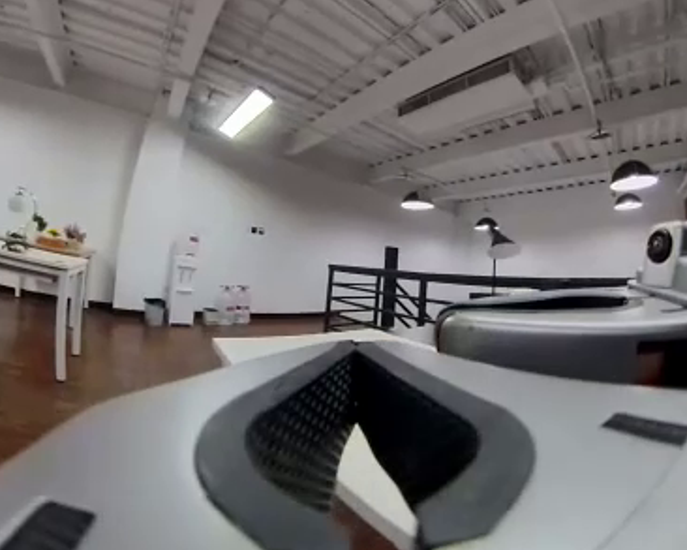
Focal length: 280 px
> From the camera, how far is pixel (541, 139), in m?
2.729 m from the camera.
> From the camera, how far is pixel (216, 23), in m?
1.665 m from the camera.
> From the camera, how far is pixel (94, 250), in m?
2.680 m from the camera.
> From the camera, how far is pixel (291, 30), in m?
1.776 m from the camera.
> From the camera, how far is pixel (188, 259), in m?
3.104 m from the camera.
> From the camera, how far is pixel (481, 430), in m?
0.059 m from the camera.
